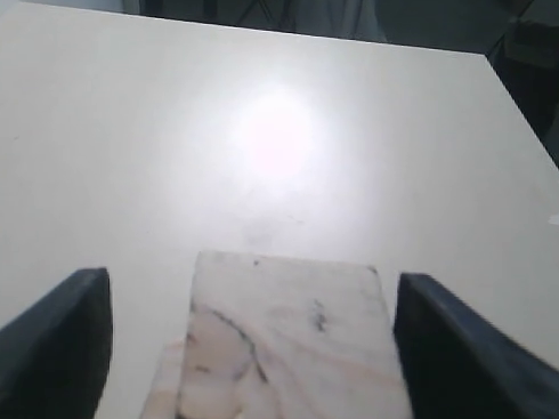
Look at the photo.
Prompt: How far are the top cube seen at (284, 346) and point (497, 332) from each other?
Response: about 4 centimetres

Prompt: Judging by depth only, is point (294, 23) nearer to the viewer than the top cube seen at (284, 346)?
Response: no

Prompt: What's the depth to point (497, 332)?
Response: about 10 centimetres

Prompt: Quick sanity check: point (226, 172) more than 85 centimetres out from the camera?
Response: no

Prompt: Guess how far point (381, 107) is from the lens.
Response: about 67 centimetres

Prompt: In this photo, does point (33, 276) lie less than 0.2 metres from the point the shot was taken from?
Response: no

